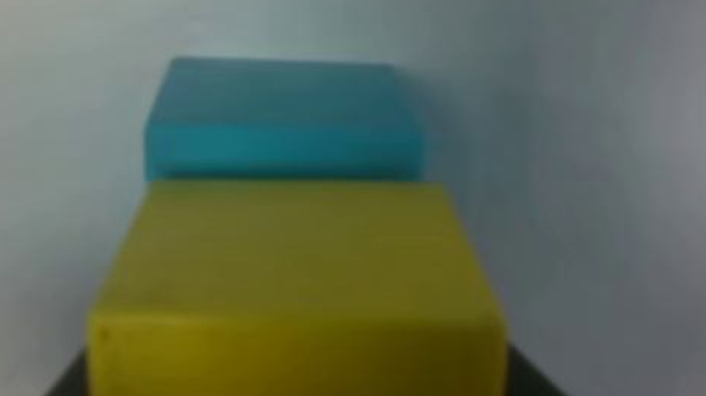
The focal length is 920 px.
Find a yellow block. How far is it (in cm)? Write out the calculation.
Pixel: (298, 337)
Endpoints: (89, 350), (505, 350)
Apparent span = 505 - 89 = 416 px
Real span: about 4.6 cm
Depth = focal length * real span / apparent span = 920 * 4.6 / 416 = 10.2 cm
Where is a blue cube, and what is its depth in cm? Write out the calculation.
Pixel: (230, 118)
Endpoints: (150, 118), (416, 118)
Apparent span = 416 - 150 = 266 px
Real span: about 4.1 cm
Depth = focal length * real span / apparent span = 920 * 4.1 / 266 = 14.2 cm
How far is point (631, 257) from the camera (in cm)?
18.1
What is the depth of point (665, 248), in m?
0.181
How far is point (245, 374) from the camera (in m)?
0.102
